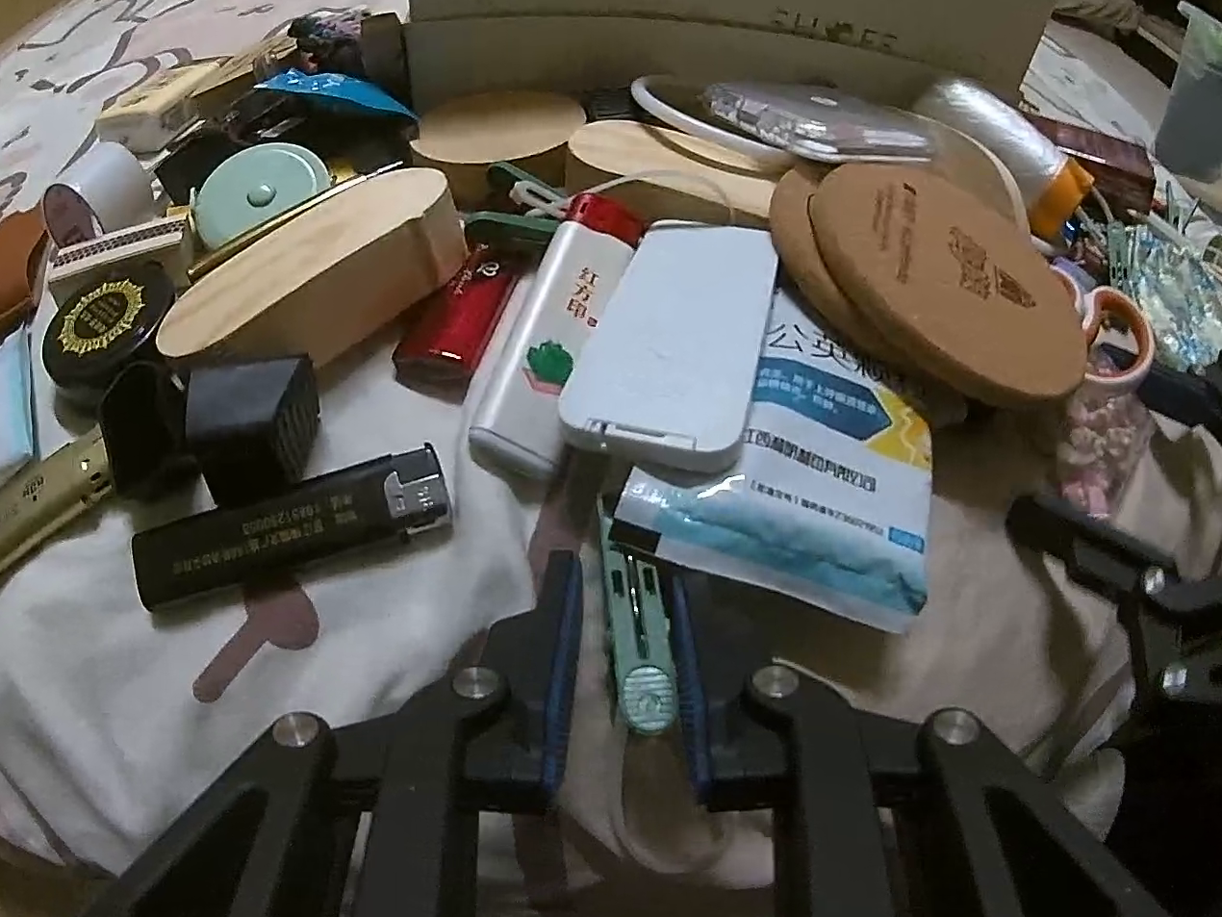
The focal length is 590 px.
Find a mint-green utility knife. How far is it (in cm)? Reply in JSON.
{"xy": [641, 650], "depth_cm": 10.4}
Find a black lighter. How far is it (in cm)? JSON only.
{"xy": [290, 521], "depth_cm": 11.2}
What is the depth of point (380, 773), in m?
0.063
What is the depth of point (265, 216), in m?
0.157
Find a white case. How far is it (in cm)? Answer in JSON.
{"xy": [665, 338], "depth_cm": 13.4}
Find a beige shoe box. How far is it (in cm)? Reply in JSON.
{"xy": [723, 11], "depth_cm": 20.0}
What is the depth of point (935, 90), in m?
0.211
